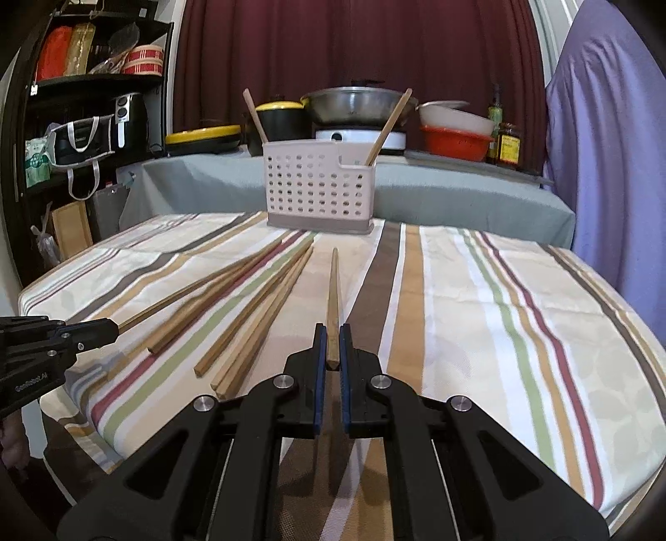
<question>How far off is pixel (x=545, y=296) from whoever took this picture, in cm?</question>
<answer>I'd say 22.7 cm.</answer>
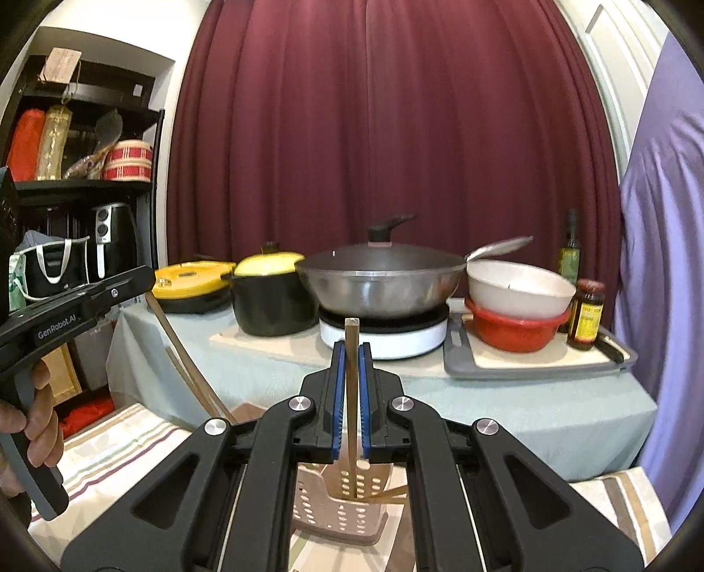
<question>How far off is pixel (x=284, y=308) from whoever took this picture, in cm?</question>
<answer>I'd say 57.6 cm.</answer>
